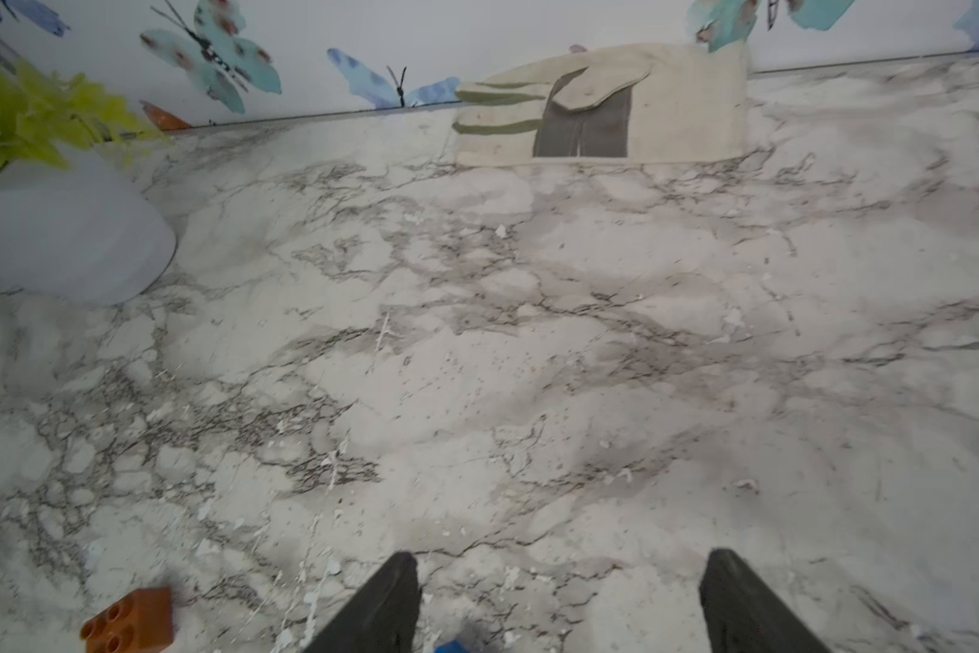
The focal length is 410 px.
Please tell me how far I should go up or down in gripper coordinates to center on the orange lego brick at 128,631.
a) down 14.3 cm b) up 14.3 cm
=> a
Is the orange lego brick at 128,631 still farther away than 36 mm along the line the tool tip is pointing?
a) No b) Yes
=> b
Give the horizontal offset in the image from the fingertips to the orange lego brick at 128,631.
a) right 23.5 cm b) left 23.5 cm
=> b
